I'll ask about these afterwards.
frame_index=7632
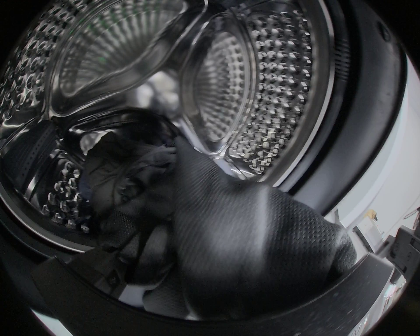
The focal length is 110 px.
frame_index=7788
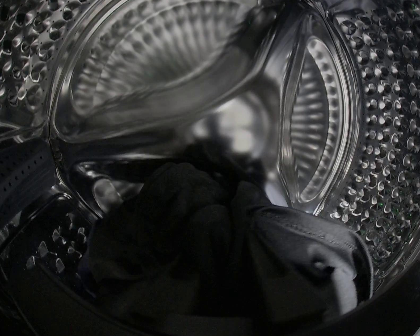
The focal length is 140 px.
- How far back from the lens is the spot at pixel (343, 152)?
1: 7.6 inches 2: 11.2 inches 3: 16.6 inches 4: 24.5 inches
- 1
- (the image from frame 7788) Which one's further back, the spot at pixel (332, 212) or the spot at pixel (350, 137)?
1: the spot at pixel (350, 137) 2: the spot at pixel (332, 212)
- 2
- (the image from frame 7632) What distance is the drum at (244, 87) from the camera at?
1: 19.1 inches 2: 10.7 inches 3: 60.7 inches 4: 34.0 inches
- 2
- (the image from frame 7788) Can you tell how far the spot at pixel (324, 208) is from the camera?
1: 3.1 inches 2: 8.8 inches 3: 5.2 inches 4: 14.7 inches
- 2
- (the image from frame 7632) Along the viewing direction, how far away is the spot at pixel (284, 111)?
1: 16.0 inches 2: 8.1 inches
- 2
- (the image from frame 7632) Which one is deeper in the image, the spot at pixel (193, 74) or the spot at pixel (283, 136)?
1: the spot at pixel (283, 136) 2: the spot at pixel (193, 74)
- 1
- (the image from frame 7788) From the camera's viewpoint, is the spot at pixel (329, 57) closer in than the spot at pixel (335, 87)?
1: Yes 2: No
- 1
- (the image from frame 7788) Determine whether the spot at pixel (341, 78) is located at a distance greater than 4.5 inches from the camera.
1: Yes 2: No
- 1
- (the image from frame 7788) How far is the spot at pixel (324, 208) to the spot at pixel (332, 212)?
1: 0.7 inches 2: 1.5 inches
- 1
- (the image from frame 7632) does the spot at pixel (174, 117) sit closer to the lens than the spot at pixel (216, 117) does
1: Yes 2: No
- 1
